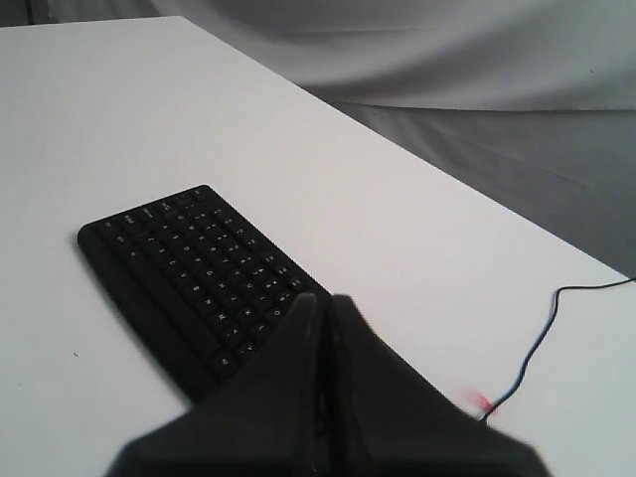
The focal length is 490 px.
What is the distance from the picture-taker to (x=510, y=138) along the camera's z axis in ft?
3.731

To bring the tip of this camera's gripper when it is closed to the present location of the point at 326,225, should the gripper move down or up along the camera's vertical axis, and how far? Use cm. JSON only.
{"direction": "up", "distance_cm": 2.6}

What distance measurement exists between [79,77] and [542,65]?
88.3 cm

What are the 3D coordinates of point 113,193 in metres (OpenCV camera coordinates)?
(-0.220, -0.027, 0.533)

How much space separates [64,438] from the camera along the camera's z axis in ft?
1.052

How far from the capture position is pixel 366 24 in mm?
1255

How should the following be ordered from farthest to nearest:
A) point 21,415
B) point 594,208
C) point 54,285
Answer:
point 594,208 → point 54,285 → point 21,415

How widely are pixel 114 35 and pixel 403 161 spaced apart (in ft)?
1.941

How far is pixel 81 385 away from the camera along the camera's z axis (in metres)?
0.352

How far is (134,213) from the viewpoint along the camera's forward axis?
0.482 meters

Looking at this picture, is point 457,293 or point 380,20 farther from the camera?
point 380,20

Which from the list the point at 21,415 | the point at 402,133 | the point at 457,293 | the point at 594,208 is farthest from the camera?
the point at 402,133

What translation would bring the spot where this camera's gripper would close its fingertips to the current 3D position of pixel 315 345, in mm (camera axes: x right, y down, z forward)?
(-2, -10, -30)

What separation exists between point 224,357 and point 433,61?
1010 millimetres

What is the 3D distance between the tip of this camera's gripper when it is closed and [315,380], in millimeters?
41

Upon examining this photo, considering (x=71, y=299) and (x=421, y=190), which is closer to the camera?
(x=71, y=299)

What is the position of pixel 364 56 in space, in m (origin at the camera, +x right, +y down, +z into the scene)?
(0.124, -0.428, 1.297)

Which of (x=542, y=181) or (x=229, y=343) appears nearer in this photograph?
(x=229, y=343)

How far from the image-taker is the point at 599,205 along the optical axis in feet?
3.468

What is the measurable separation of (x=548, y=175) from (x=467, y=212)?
58.9 cm

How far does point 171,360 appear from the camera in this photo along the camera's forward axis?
364mm

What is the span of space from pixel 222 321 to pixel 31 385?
0.137 m

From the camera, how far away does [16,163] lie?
0.547 m

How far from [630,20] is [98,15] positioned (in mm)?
1433

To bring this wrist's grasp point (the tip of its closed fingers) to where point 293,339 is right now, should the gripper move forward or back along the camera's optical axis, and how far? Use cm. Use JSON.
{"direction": "back", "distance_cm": 2.9}

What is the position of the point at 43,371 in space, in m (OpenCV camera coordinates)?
(-0.197, 0.110, 0.356)

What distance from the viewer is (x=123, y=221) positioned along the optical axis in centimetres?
47.1
